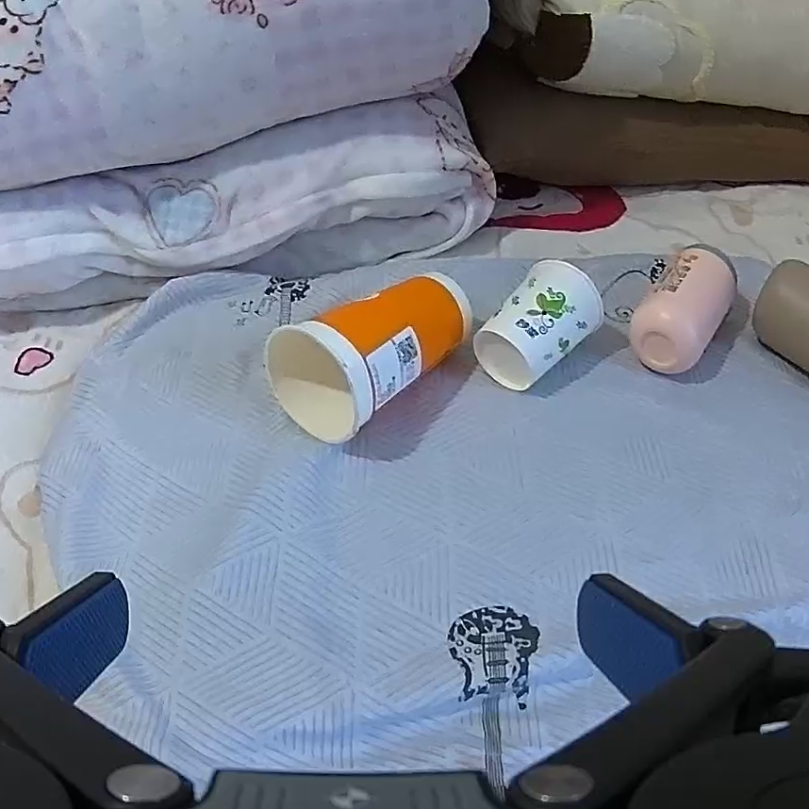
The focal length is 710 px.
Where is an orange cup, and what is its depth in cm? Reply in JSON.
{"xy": [334, 367], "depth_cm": 43.8}
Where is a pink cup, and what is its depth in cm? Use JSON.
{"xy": [685, 307], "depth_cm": 45.8}
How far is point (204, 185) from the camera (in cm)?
57.6
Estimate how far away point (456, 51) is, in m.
0.524
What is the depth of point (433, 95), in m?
0.614
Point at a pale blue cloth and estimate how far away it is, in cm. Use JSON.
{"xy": [365, 605], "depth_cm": 38.7}
